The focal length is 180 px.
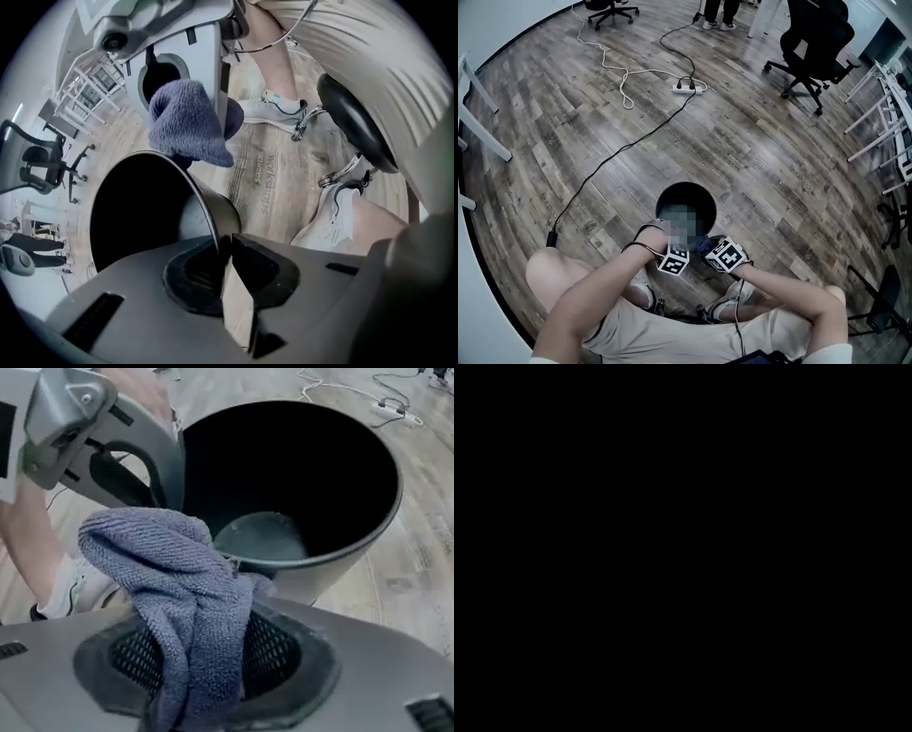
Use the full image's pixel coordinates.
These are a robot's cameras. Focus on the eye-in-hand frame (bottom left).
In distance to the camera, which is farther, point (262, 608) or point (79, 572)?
point (79, 572)

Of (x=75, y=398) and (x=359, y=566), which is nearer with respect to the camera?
(x=75, y=398)

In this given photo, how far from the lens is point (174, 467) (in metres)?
0.12

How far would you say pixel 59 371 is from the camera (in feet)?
0.14

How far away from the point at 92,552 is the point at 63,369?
9.7 cm

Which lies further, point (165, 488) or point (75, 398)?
point (165, 488)

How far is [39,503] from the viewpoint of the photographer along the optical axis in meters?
0.21

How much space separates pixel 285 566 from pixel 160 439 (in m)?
0.11

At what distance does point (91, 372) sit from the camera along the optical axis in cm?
5.1

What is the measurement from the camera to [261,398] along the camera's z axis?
0.74 metres

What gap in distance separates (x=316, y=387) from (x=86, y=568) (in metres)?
1.30

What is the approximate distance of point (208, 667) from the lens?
8.2cm

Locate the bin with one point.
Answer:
(356, 524)

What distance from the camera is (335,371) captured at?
89.0 centimetres

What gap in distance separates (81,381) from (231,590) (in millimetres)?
130

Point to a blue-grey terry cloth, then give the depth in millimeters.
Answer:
(186, 585), 80 millimeters

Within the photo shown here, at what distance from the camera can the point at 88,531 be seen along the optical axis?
0.222ft

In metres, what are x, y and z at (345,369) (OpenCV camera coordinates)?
(1.004, -1.314, 0.897)

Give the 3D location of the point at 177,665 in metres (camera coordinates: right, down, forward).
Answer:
(-0.021, 0.053, 0.080)
